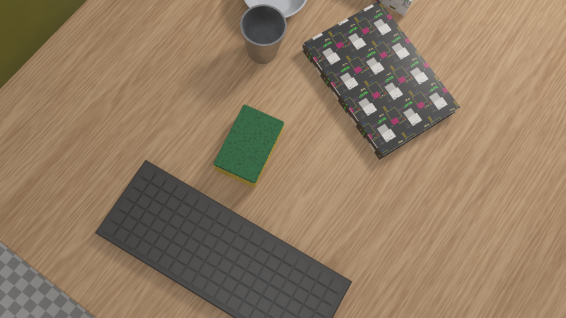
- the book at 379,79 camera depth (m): 0.917
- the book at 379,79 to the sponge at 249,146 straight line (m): 0.239
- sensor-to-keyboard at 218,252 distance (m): 0.831
